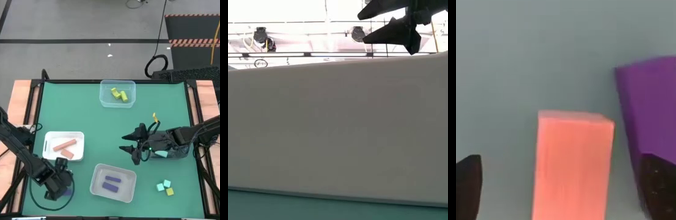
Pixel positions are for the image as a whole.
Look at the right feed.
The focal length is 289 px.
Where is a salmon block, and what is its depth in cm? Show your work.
Location: (571, 186)
Opposite edges: (534, 186), (606, 190)
Size in pixels = √((606 − 534)² + (190 − 186)²) = 72 px
Real size ≈ 2.7 cm
Depth = focal length × real size ÷ size in pixels = 289 × 2.7 ÷ 72 = 10.8 cm
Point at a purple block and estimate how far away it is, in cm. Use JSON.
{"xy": [658, 127], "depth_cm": 11.8}
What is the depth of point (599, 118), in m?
0.115
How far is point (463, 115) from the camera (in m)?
0.131
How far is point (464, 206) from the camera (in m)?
0.086
